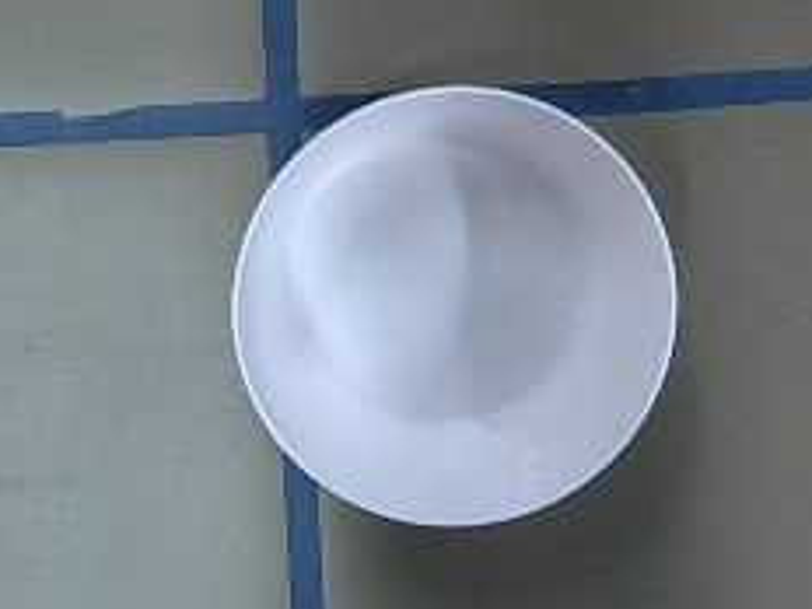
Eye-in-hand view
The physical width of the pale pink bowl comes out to 12.0cm.
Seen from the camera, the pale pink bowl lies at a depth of 48.3cm.
